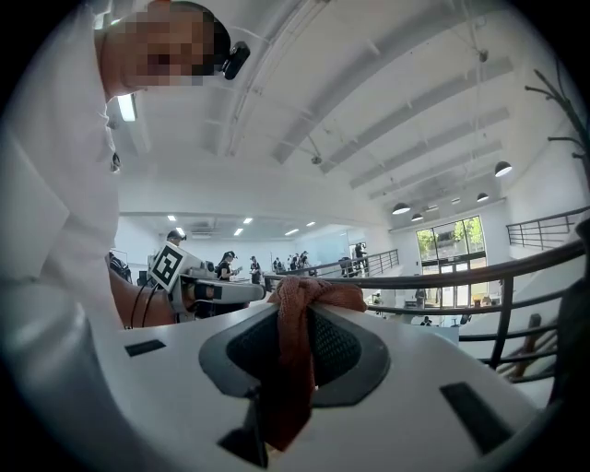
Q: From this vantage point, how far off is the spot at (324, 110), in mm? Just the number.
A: 1950
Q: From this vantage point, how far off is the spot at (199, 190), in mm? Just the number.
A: 2138
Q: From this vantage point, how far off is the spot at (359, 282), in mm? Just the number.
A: 1002
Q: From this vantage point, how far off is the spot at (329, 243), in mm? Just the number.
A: 6343
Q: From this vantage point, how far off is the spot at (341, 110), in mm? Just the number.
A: 1891
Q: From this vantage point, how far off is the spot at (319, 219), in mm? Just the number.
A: 3810
